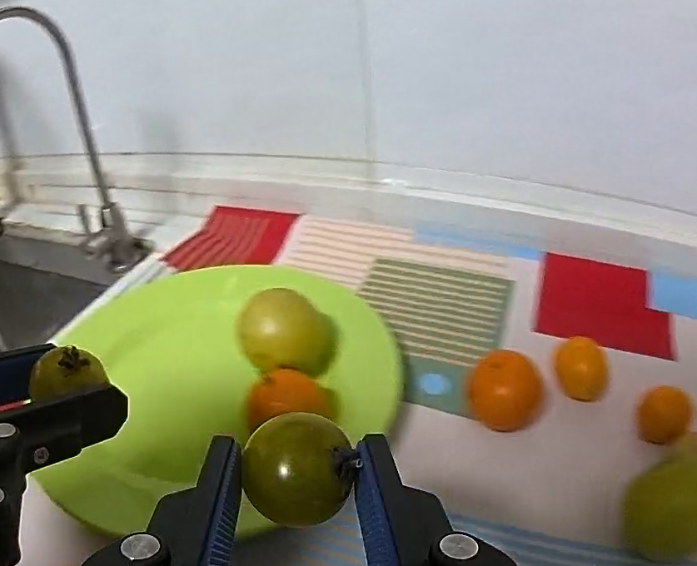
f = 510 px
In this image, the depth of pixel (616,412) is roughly 26.1 centimetres.
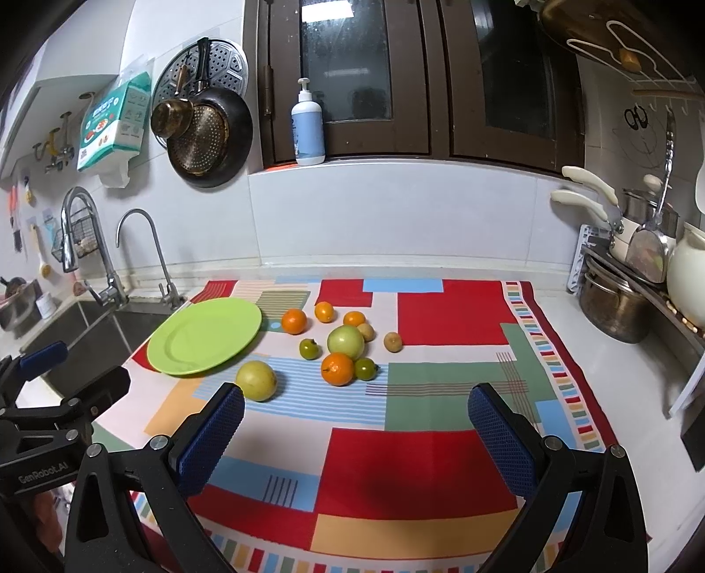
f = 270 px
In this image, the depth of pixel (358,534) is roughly 16.8 centimetres.
